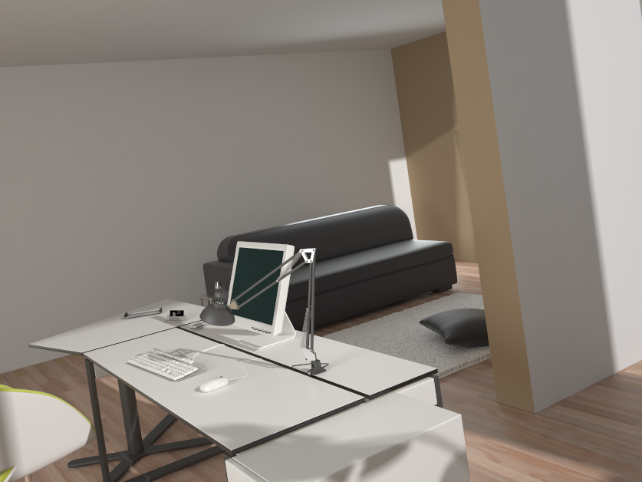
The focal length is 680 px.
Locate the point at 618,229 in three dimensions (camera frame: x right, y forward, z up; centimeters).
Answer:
(174, 402, 7)

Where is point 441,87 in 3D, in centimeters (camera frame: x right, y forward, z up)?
(138, 761, 174)

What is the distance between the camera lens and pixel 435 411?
82.0 inches

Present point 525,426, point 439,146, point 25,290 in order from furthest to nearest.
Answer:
point 439,146 → point 25,290 → point 525,426

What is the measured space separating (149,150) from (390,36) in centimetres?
287

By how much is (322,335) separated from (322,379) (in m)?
3.19

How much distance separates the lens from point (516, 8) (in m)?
3.50

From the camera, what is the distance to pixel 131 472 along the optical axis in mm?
3579

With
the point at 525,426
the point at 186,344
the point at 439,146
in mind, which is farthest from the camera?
the point at 439,146

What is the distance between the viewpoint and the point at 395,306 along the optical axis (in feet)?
20.6

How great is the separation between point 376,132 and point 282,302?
5.53m

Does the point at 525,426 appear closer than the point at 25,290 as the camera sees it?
Yes

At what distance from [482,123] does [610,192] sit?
102cm

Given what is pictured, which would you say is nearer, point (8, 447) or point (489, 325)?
point (8, 447)

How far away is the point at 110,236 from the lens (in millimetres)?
6332

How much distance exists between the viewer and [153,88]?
6.50 m

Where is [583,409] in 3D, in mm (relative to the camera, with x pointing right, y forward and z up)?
(1336, 3590, -850)

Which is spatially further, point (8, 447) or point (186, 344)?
point (186, 344)

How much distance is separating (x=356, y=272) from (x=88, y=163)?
2.68m

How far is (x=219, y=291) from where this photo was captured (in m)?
2.64

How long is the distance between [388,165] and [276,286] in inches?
218

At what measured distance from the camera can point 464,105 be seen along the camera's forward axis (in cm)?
357

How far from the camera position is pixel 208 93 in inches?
269
